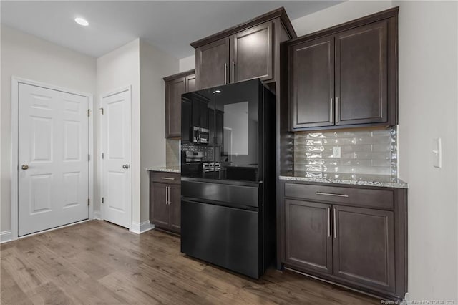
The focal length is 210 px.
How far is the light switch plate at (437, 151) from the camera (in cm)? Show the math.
Edges: (436, 138), (437, 168)
Actual span ≈ 12.8 cm
Apparent span = √((437 − 436)² + (168 − 138)²) = 30 px
Depth = focal length × actual span / apparent span = 210 × 12.8 / 30 = 89.6 cm
